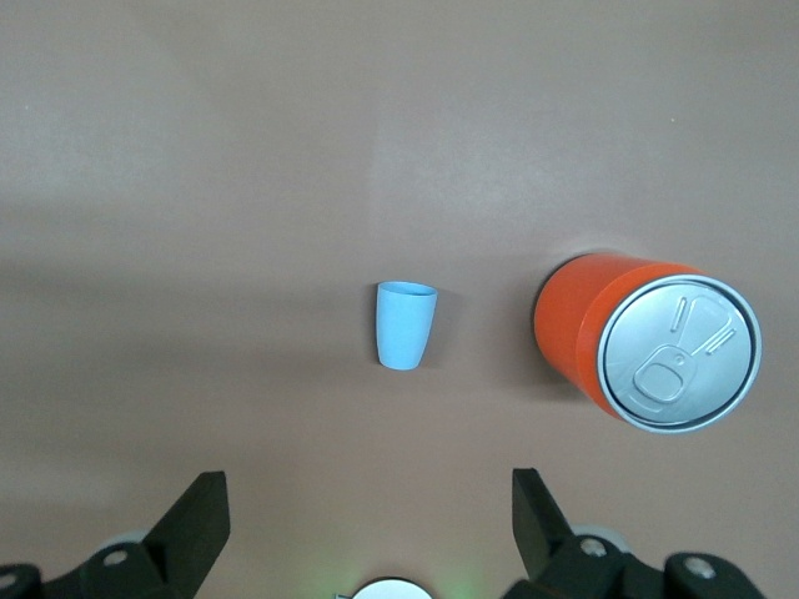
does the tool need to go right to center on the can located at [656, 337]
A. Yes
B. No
A
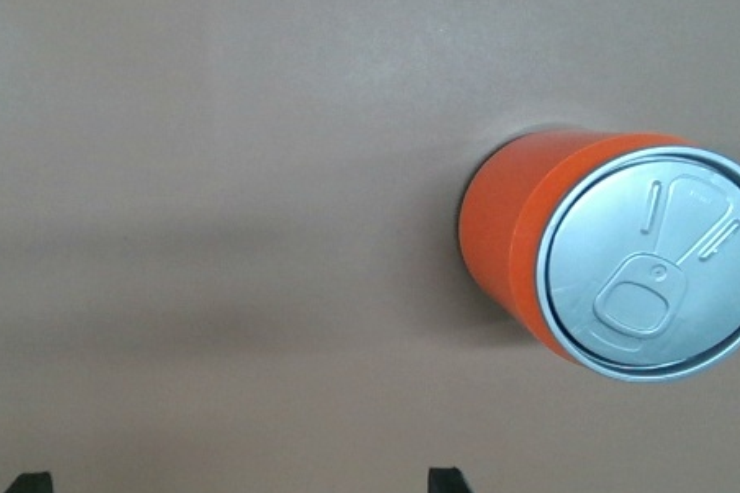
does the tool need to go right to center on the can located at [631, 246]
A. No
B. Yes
B
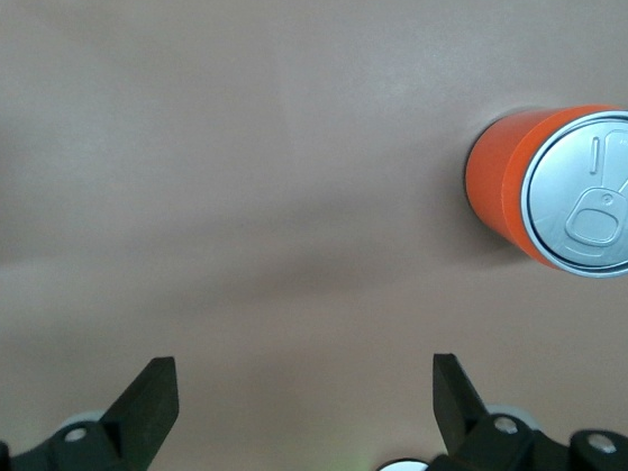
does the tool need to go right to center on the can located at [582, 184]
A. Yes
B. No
A
